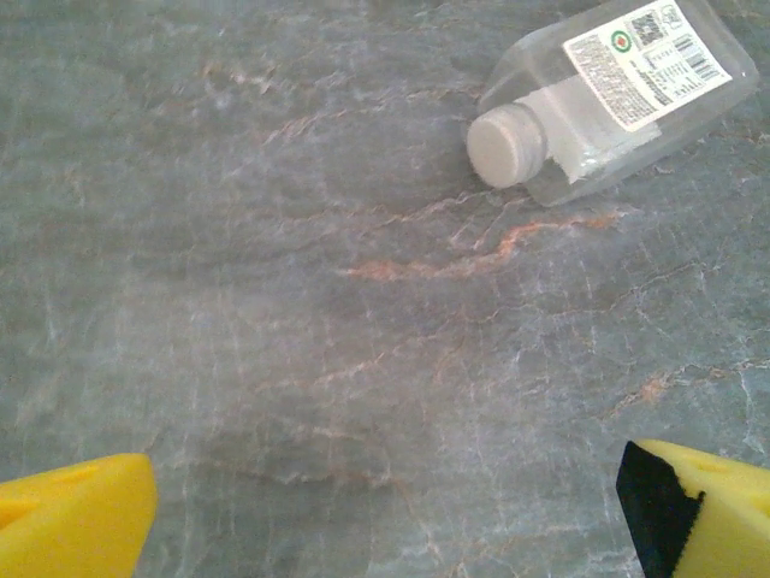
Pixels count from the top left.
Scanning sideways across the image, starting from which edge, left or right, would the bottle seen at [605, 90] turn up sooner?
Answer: Right.
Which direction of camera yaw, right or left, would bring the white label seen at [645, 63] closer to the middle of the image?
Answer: Right.
